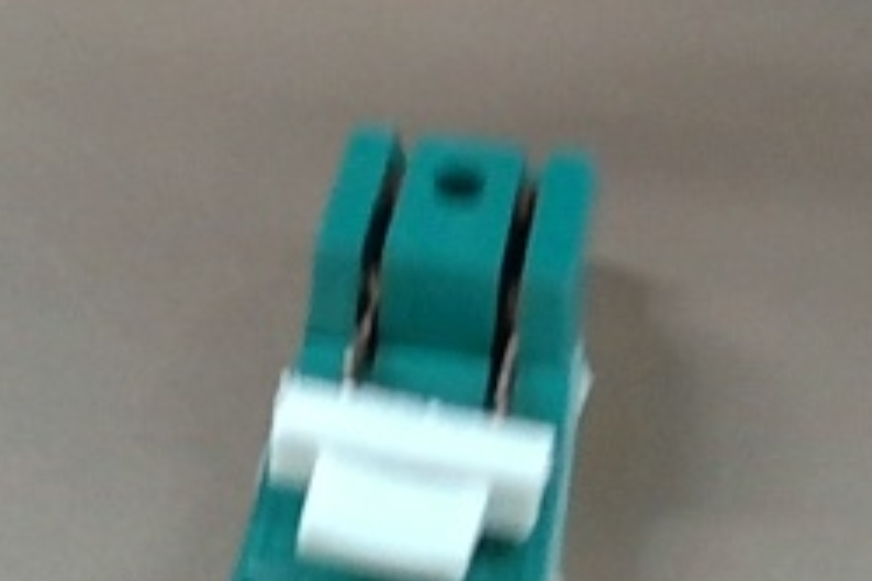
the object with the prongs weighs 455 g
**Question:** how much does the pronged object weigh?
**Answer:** 455 g

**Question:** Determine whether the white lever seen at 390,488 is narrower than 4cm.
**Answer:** Yes

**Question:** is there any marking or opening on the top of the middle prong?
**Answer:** yes, there's a small dark round hole near its top end.

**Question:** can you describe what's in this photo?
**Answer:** a blurry close-up shows a green object with three raised prongs separated by two dark slots, and a white t-shaped piece across the front of it. it sits against a plain greyish-brown surface, with a soft shadow to its right.

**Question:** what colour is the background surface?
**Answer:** greyish brown

